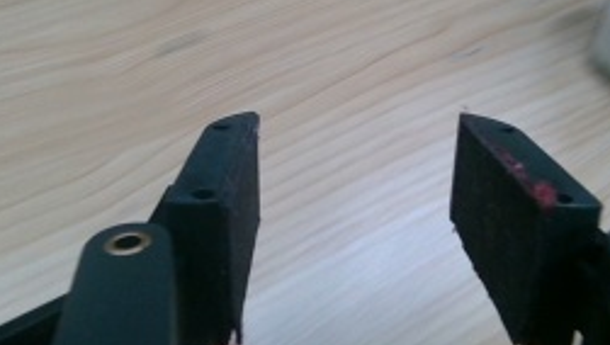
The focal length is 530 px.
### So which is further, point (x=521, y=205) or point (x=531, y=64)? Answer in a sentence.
Point (x=531, y=64) sits farther back.

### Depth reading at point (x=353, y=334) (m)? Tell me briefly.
0.147 metres or so.

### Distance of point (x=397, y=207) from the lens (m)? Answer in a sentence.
Point (x=397, y=207) sits about 0.174 metres away.

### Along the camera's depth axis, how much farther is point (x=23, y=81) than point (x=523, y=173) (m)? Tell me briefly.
Approximately 0.144 metres.

